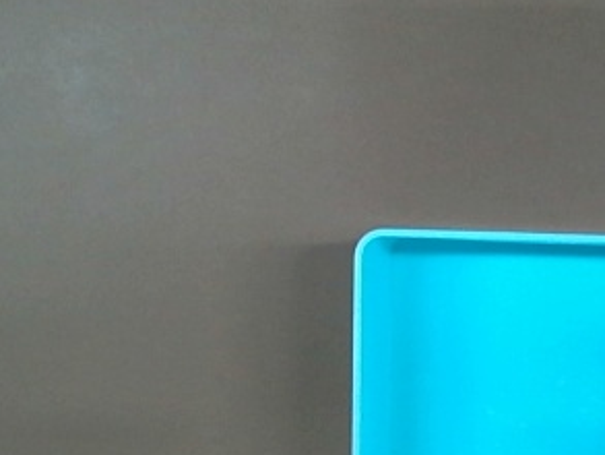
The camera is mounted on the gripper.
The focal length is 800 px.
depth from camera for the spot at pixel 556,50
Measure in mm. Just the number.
489

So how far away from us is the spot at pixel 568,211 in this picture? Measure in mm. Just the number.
492

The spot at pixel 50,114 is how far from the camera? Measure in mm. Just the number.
555

